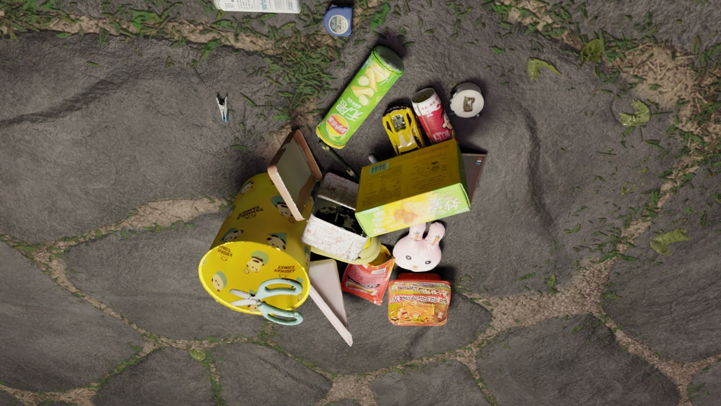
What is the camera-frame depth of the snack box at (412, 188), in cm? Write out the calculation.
Edge pixels: (356, 206), (465, 176)
Real size parallel to the image plane ≈ 22.1 cm
Size in pixels = √((465 − 356)² + (206 − 176)²) = 113 px
Focal length ≈ 520 px
Depth = focal length × real size / size in pixels = 520 × 22.1 / 113 = 101.7 cm
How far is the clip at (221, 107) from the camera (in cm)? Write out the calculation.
Edge pixels: (217, 93), (226, 122)
Real size parallel to the image plane ≈ 6.4 cm
Size in pixels = √((226 − 217)² + (122 − 93)²) = 30 px
Depth = focal length × real size / size in pixels = 520 × 6.4 / 30 = 110.9 cm
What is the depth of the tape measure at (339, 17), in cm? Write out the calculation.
Edge pixels: (334, 2), (334, 36)
Real size parallel to the image plane ≈ 6.2 cm
Size in pixels = 36 − 2 = 34 px
Depth = focal length × real size / size in pixels = 520 × 6.2 / 34 = 94.8 cm
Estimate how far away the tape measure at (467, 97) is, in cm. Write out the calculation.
Edge pixels: (467, 82), (467, 118)
Real size parallel to the image plane ≈ 7.1 cm
Size in pixels = 118 − 82 = 36 px
Depth = focal length × real size / size in pixels = 520 × 7.1 / 36 = 102.6 cm
